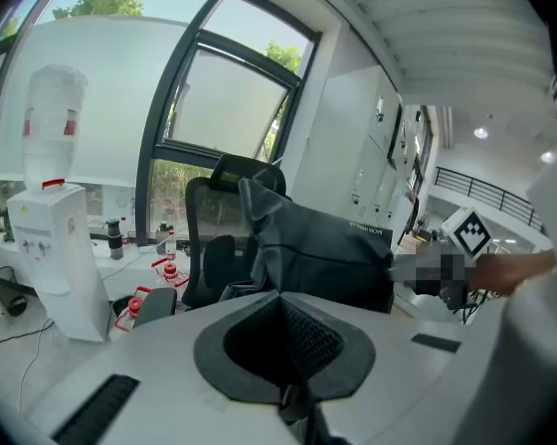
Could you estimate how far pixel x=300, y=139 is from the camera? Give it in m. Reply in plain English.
From where the picture was taken, pixel x=300, y=139 is about 0.992 metres away.

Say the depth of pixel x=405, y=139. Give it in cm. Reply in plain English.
Pixel x=405, y=139 sits 77.8 centimetres from the camera.

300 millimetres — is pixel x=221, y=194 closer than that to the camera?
no

